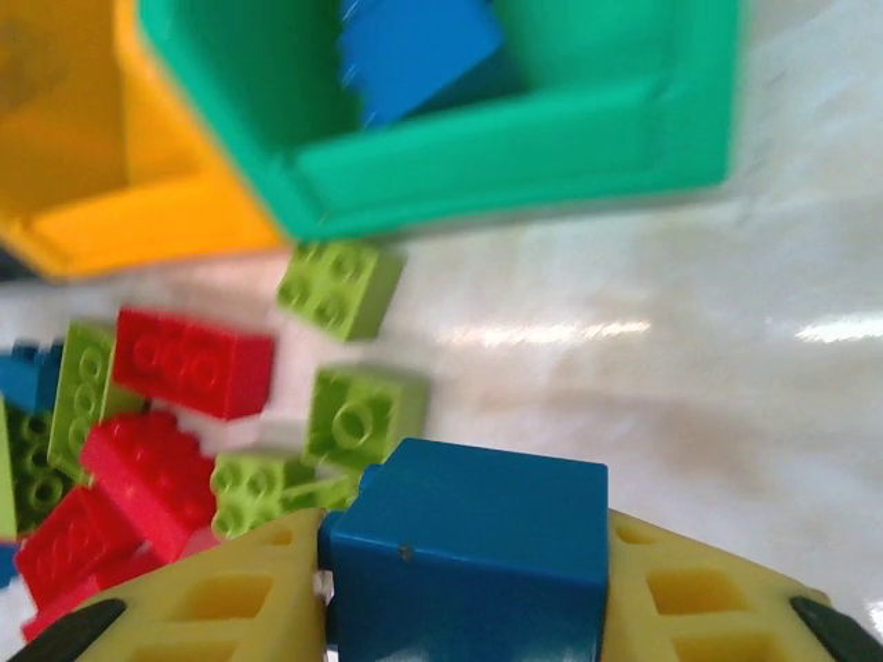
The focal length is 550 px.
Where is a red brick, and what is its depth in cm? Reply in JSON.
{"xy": [191, 362], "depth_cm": 20.2}
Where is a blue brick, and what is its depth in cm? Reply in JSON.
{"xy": [469, 553], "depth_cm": 6.7}
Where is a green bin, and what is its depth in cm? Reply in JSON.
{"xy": [469, 138], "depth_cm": 12.9}
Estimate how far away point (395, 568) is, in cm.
7.0
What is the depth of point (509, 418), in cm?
17.2
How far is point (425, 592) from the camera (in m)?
0.070
